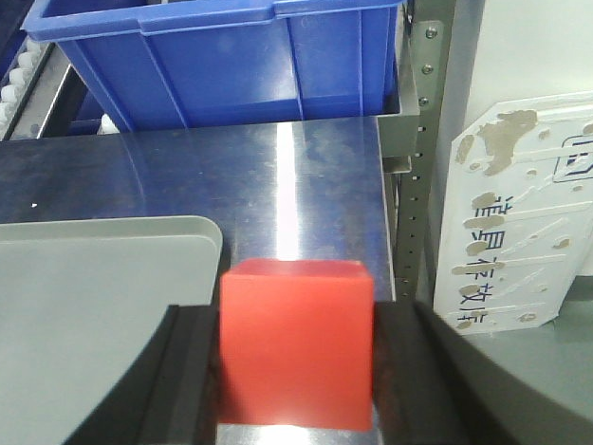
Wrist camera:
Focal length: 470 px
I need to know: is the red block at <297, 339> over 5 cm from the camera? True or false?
true
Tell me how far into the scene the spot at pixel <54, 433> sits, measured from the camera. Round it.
approx. 32 cm
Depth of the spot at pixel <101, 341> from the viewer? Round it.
approx. 36 cm
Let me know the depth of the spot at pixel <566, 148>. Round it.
approx. 78 cm
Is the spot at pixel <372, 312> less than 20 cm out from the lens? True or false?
true
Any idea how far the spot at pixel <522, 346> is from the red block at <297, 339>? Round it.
approx. 123 cm
